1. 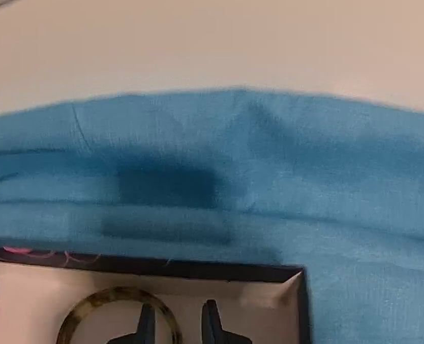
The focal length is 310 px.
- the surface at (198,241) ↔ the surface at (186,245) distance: 0.6 centimeters
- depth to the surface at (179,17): 17.4 centimeters
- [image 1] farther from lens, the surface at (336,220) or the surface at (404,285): the surface at (336,220)
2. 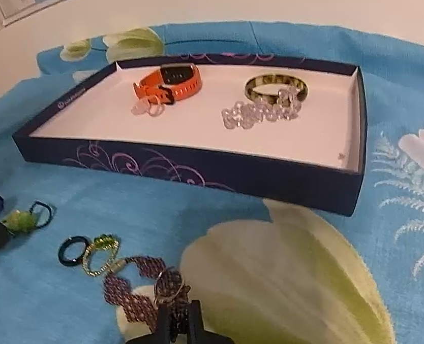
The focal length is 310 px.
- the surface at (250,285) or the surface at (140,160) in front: the surface at (250,285)
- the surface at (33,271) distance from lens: 16.4 centimeters
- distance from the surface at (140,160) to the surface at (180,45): 30.6 centimeters
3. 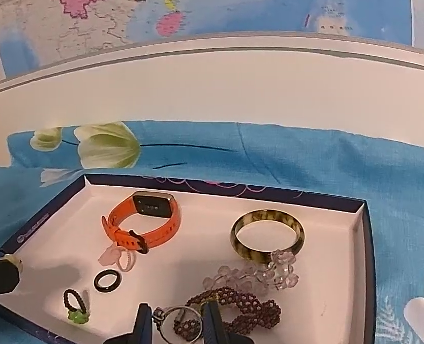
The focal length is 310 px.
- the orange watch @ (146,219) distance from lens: 29.3 centimeters
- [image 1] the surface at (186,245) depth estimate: 16.0 centimeters
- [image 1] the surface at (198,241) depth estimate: 16.1 centimeters
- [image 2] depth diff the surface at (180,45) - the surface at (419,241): 30.3 centimeters
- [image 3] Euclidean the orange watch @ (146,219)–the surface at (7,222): 18.6 centimeters
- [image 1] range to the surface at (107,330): 12.8 centimeters
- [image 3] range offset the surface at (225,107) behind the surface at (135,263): 14.2 centimeters
